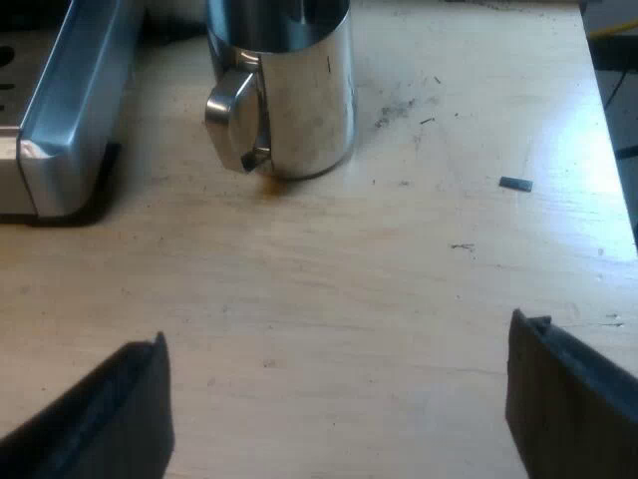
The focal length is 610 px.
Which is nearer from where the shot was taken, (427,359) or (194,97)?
(427,359)

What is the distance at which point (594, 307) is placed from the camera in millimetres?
295

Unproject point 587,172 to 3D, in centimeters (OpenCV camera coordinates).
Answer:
(14.5, -4.4, 34.4)

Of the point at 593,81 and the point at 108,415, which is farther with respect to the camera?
the point at 593,81

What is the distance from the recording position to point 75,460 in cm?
7.1

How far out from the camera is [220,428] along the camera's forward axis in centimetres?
26.9

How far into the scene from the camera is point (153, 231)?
13.11 inches

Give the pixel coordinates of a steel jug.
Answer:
[299,90]

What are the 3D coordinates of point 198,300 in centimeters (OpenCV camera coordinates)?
(-6.5, 2.5, 30.6)

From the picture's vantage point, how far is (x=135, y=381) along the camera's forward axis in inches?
3.54

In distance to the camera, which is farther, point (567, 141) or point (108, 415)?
point (567, 141)

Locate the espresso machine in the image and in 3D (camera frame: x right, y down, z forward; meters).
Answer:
[70, 110], at (-0.132, -0.072, 0.315)

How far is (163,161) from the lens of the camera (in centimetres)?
36.1

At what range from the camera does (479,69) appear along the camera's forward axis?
39.4cm

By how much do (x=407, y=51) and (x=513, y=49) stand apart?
2.74 inches

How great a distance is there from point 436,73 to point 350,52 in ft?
0.304

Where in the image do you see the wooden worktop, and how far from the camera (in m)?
[399, 269], 0.312 m

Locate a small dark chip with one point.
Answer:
[515,184]

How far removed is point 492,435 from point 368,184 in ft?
0.495

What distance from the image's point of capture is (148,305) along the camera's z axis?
0.305 metres

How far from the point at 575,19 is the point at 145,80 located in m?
0.292
